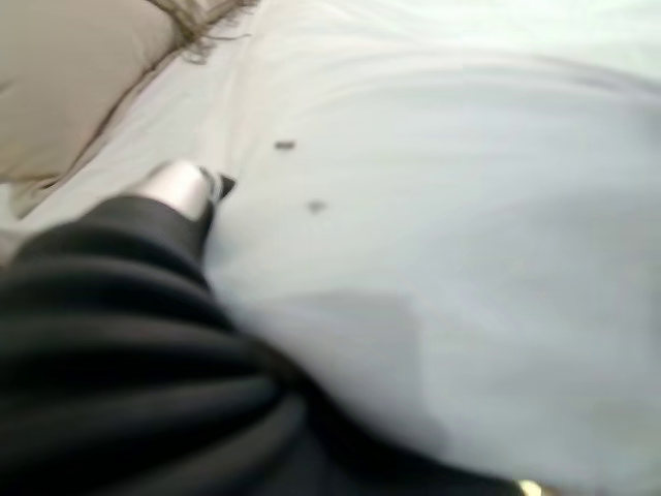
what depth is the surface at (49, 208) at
Maybe 51 cm.
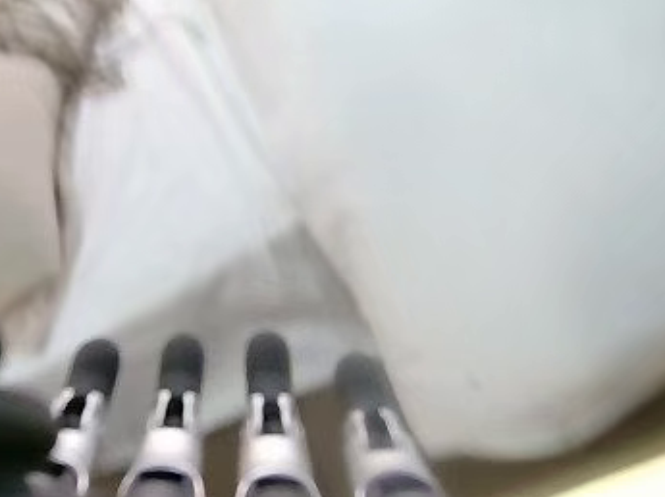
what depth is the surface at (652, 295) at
Maybe 39 cm.
